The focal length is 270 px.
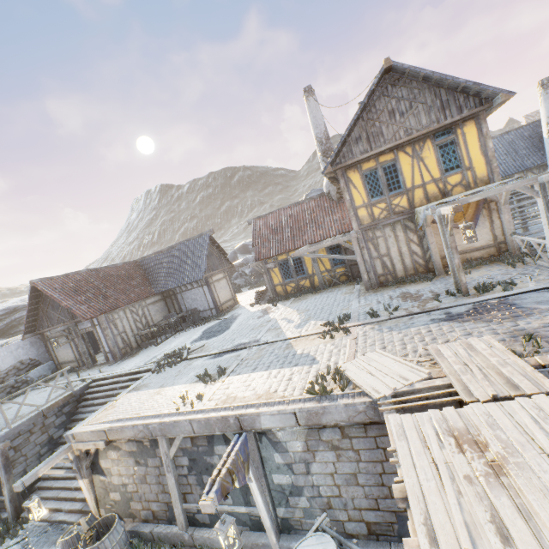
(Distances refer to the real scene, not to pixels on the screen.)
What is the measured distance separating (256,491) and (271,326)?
23.6ft

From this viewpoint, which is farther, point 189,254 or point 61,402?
point 189,254

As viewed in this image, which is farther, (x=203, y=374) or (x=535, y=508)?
(x=203, y=374)

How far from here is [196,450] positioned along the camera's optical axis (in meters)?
7.25

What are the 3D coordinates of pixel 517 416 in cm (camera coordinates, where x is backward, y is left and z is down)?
(-380, -336, 196)

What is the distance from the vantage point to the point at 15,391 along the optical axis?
1612cm

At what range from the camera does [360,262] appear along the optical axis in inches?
523

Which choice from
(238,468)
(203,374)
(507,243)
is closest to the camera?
(238,468)

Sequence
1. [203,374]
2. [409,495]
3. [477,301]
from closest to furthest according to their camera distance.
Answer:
1. [409,495]
2. [477,301]
3. [203,374]

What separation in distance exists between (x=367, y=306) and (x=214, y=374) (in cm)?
608

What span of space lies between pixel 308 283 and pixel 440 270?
757cm

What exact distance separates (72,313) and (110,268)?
486 centimetres

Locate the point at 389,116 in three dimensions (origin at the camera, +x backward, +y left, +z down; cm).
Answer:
(-1148, -483, -662)

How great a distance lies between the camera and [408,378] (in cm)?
541

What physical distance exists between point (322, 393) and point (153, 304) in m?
16.8

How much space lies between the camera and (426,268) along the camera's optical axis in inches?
490

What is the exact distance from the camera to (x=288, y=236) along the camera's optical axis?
1753 cm

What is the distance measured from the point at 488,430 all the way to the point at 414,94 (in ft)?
40.1

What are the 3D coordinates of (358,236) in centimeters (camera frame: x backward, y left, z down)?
(-1308, -403, -182)

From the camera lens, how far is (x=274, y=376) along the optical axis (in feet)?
25.9

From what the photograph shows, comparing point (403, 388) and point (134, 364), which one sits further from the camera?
point (134, 364)

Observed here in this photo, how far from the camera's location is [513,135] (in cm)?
2058

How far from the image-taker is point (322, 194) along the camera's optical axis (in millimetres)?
18062
